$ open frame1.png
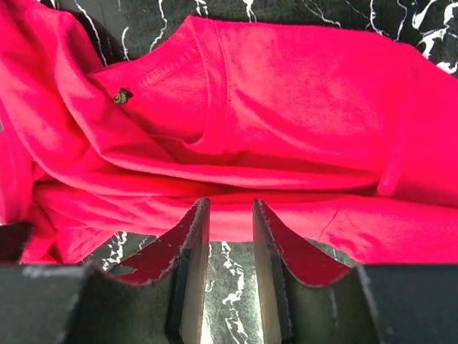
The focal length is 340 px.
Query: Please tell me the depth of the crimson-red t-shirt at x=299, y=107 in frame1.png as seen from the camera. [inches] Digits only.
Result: 9.3
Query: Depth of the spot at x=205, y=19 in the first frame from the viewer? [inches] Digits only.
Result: 9.3
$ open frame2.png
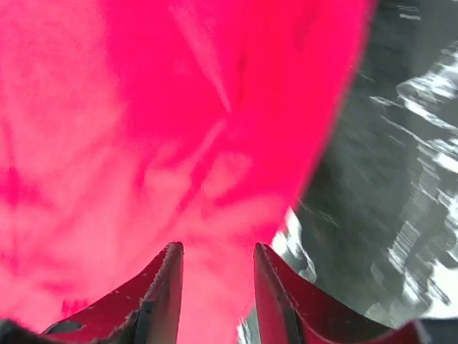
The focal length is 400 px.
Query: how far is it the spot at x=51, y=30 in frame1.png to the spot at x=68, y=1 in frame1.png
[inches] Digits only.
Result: 1.1
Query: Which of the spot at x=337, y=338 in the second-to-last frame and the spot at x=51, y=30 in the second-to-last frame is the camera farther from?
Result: spot at x=51, y=30 in the second-to-last frame
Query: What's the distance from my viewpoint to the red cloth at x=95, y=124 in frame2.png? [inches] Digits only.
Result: 7.9
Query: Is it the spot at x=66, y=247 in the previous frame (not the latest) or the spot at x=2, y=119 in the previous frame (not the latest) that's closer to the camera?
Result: spot at x=2, y=119 in the previous frame (not the latest)
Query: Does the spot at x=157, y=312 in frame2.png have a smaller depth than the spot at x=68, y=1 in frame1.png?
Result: Yep.
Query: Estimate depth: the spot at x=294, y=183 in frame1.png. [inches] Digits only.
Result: 9.6
